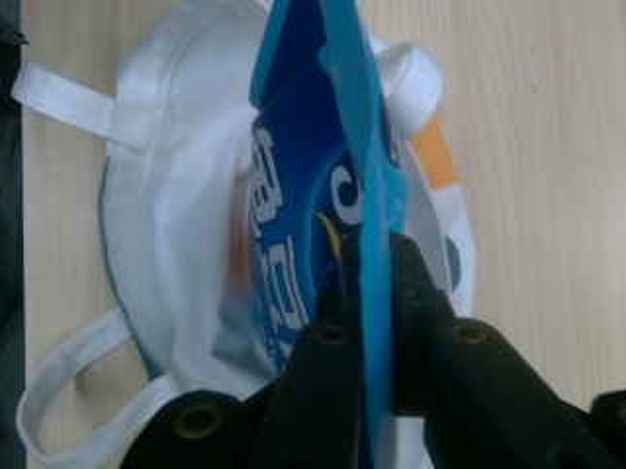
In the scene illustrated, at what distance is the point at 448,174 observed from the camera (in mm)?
311

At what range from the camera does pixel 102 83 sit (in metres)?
0.31

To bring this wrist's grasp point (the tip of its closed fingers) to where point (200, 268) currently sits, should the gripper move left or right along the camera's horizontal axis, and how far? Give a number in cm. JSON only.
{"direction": "left", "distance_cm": 8.8}

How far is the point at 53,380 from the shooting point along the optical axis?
29.0 cm

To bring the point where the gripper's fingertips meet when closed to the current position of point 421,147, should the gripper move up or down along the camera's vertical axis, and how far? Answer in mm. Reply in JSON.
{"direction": "up", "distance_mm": 71}

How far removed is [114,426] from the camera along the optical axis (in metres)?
0.24

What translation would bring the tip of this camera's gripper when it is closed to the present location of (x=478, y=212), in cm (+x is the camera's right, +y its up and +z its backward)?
(11.9, 2.5, -22.5)

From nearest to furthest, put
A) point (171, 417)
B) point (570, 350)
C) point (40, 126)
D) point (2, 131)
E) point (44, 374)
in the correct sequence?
1. point (171, 417)
2. point (44, 374)
3. point (40, 126)
4. point (570, 350)
5. point (2, 131)

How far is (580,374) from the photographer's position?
0.34m

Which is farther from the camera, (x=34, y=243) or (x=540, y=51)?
(x=540, y=51)

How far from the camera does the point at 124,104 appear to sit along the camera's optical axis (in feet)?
0.86

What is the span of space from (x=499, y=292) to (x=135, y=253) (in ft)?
0.89

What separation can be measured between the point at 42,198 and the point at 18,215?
0.280 ft

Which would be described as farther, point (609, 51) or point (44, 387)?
point (609, 51)

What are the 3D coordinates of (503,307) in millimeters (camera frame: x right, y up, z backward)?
(154, -59, -334)

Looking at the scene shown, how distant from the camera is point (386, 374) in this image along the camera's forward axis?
3.06 inches

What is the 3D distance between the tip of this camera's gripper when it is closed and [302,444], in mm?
66

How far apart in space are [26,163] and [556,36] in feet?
1.40

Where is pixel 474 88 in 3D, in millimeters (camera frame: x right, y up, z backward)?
(132, 119, -341)

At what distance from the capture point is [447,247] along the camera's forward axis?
0.977 feet

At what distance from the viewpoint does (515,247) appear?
13.30 inches

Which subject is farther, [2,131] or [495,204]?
[2,131]

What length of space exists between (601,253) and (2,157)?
510 millimetres

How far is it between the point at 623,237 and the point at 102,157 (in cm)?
42.0

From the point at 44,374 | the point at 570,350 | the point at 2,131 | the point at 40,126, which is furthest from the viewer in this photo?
the point at 2,131

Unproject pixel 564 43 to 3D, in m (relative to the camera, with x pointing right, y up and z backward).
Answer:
(0.215, 0.163, -0.351)

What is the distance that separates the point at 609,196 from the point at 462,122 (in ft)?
0.47
